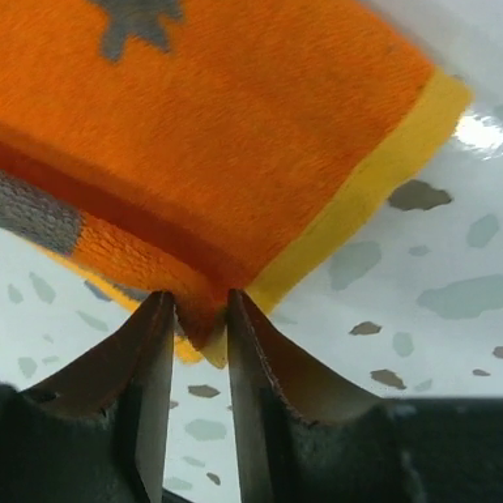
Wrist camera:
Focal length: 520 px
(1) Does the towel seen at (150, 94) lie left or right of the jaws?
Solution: Left.
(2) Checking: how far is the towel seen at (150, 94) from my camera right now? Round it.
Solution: 13 cm.
